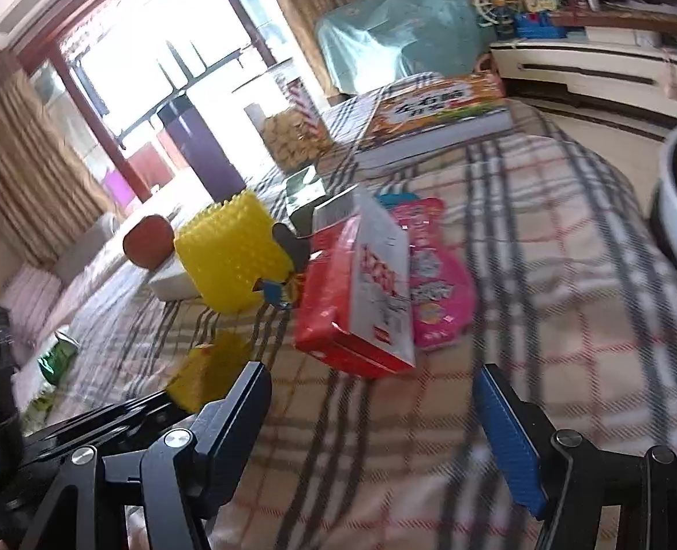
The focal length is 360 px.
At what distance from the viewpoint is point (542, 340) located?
0.139 metres

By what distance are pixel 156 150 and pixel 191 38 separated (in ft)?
4.247

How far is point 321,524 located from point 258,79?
47.7 cm

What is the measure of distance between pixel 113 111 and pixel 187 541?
4216 millimetres

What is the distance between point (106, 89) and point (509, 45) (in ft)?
11.865

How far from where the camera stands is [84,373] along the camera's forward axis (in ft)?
1.239

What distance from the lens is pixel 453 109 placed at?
0.324m

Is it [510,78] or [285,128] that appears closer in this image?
[285,128]

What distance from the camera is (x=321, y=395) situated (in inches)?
7.08

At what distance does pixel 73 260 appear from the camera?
207.9cm

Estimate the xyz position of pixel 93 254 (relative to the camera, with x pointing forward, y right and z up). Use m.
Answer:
(2.058, -1.721, 0.142)

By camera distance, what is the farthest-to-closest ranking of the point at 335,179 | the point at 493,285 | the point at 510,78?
the point at 510,78, the point at 335,179, the point at 493,285

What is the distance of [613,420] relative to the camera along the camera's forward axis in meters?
0.093

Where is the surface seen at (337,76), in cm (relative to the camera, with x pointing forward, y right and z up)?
(209.2, -2.6, 131.0)

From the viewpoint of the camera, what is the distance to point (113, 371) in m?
0.332

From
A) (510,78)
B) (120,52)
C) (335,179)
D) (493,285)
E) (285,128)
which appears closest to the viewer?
(493,285)

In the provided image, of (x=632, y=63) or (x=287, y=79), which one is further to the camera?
(x=632, y=63)

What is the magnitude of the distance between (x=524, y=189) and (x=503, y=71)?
1.753 meters

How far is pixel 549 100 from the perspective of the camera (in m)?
1.316

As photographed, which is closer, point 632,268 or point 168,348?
point 632,268

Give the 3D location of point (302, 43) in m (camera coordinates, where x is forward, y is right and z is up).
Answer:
(2.075, -0.284, 1.592)

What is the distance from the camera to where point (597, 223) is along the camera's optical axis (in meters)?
0.146

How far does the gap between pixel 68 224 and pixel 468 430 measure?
2.858 metres
